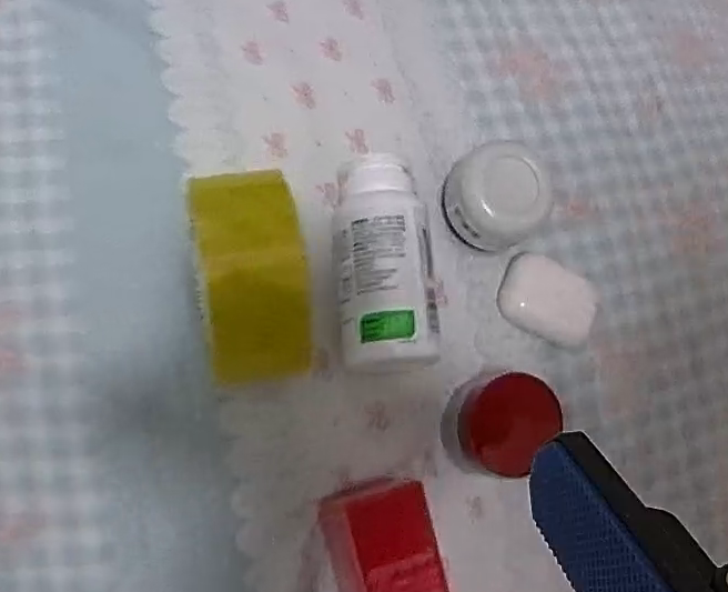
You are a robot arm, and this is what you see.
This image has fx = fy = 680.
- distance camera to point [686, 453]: 39.7 cm
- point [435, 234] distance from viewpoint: 38.8 cm
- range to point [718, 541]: 38.7 cm
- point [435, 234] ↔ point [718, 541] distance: 27.8 cm
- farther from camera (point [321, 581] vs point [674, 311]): point [674, 311]
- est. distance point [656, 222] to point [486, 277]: 14.3 cm
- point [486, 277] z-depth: 39.2 cm
